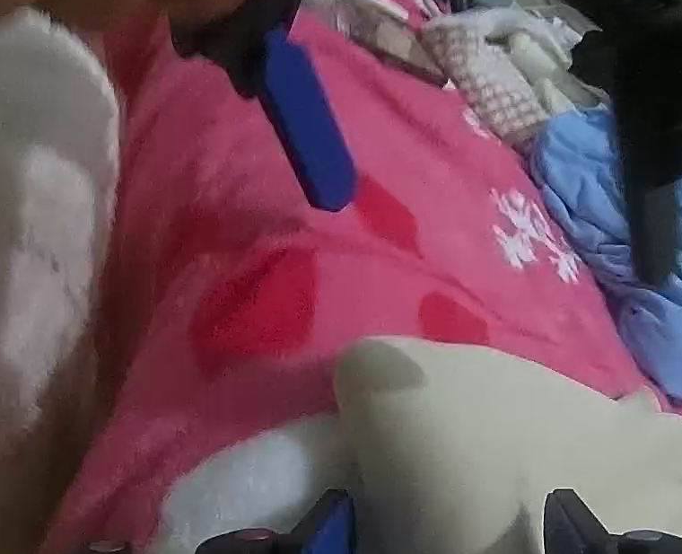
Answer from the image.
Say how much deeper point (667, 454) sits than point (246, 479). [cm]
The gap is 6.7 cm.
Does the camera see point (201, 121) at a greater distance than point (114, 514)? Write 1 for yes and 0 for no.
1
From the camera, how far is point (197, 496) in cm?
About 14.5 cm from the camera.
